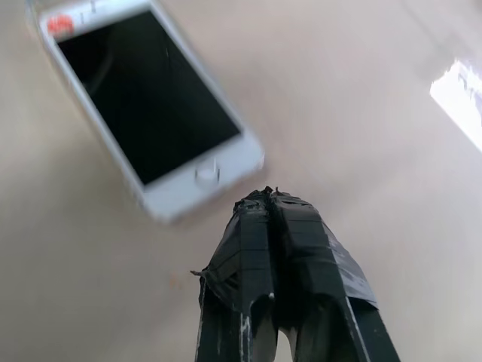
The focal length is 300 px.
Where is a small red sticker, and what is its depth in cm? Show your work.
Position in the image: (59, 24)
Edge pixels: (48, 26), (73, 22)
Span in the image = sqrt((73 - 48)^2 + (26 - 22)^2) = 25 px
Real span: about 1.1 cm
Depth = focal length * real span / span in the image = 300 * 1.1 / 25 = 13.2 cm
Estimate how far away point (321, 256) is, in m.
0.062
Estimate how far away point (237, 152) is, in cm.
13.7
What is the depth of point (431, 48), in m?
0.186
